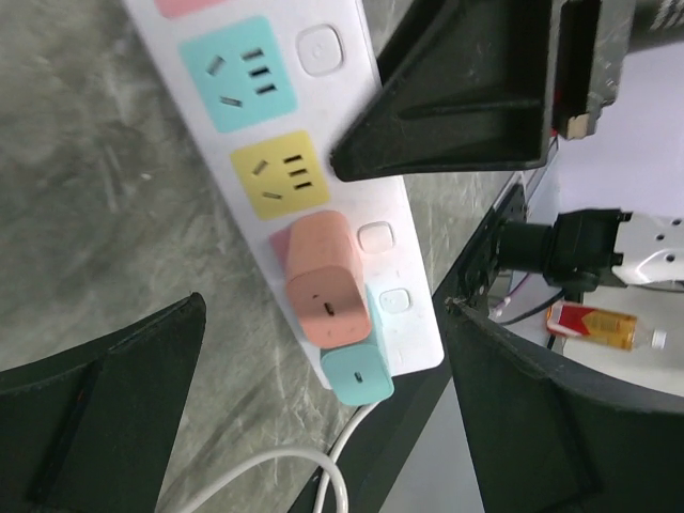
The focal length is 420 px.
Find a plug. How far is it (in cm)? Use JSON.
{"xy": [324, 269], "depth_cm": 15.4}
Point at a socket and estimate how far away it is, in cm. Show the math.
Location: (233, 63)
Endpoints: (198, 91), (283, 60)
Span in pixels = √((283 − 198)² + (91 − 60)²) = 90 px
Real span ≈ 3.3 cm
Depth = focal length × real span / span in pixels = 420 × 3.3 / 90 = 15.4 cm
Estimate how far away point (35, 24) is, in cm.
16.0
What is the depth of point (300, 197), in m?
0.18
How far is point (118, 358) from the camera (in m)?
0.09
